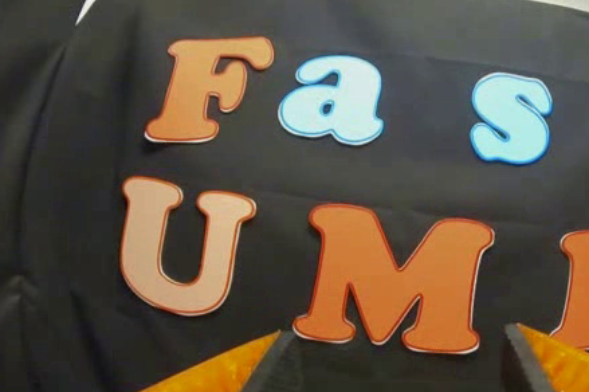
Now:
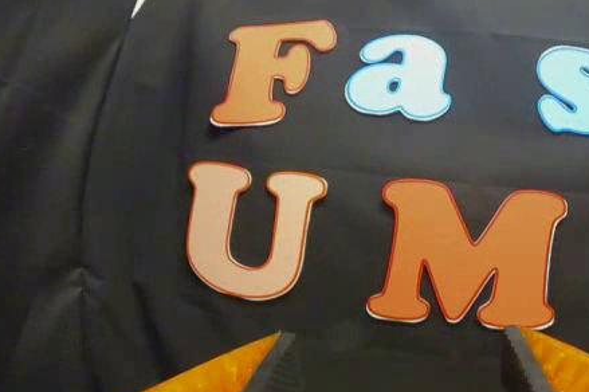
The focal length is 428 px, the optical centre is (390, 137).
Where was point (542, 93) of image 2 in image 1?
[476, 120]
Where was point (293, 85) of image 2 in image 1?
[228, 103]
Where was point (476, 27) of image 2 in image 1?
[414, 50]
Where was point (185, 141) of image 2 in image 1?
[122, 154]
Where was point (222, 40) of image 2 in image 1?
[161, 53]
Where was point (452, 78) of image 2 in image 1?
[386, 102]
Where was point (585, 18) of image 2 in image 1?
[526, 43]
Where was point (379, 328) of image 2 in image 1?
[306, 347]
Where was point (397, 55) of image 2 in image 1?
[333, 77]
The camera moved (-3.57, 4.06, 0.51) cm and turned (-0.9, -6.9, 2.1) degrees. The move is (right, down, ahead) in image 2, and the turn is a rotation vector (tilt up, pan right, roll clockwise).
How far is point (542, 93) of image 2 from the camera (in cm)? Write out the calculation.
Same point in image 1: (476, 120)
Lens distortion: too large to triangulate
Depth by eye ≈ 85.0 cm
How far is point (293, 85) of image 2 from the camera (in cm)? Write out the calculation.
Same point in image 1: (228, 103)
Lens distortion: too large to triangulate
Depth by eye ≈ 89.8 cm
